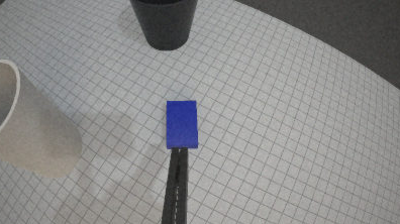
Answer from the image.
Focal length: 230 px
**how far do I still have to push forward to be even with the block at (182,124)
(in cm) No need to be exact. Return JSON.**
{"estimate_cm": 6}

